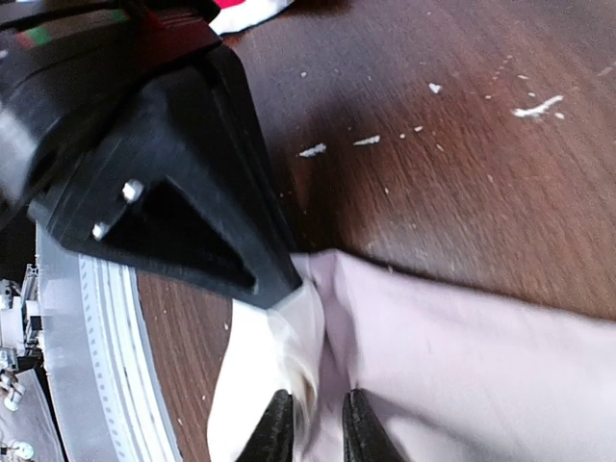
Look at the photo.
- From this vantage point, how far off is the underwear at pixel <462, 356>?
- ~8.2cm
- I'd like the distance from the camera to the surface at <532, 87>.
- ~7.4cm
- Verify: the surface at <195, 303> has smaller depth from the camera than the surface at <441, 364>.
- nope
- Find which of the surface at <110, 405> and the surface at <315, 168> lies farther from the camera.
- the surface at <110, 405>
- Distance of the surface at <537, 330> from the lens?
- ~7.0cm
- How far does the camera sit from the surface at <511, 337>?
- ~7.4cm
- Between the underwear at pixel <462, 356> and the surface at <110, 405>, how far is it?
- ~29.4cm
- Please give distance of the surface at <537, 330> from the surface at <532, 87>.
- ~6.9cm
